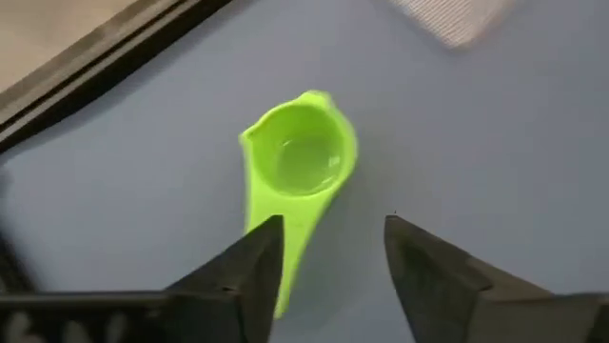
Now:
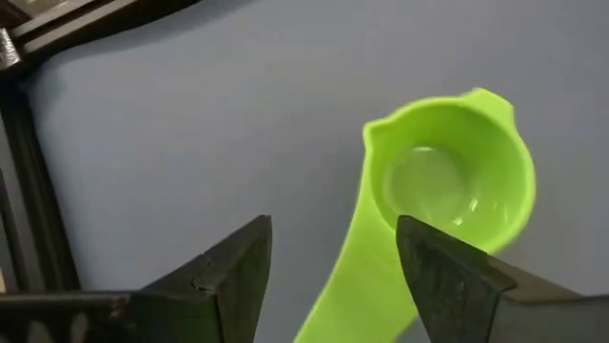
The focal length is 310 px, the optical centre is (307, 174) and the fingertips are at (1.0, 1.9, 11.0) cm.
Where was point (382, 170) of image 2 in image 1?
[267, 160]
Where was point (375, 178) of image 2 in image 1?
[261, 165]
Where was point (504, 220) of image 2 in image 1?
[343, 166]
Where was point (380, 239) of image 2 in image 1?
[273, 198]
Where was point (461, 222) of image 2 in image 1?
[331, 178]
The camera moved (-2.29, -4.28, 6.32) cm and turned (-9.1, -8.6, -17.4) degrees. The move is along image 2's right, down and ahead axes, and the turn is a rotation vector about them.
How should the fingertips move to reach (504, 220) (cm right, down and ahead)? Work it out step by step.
Same point in image 1: (343, 166)
Lens distortion: small
Without the rotation = (343, 166) rotated by (9.1, 8.6, 17.4) degrees = (400, 135)
Disparity in x = 400 - 504 = -104 px
Pixels from centre = 400 - 307 = 93 px
Depth = (focal length × move right - pixels from centre × move ahead) / disparity = (310 × (-2.29) - 93 × 6.32) / (-104) = (-709.9 - 587.76) / (-104) = -1297.66 / (-104) = 12.5 cm
Right of the camera ≈ 8.1 cm
Down from the camera ≈ 1.9 cm
From the fingertips = (right, down, depth) - fingertips = (8.1, 1.9, 12.5) - (1.0, 1.9, 11.0) = (7.1, 0.0, 1.5) cm
Between the fingers? no
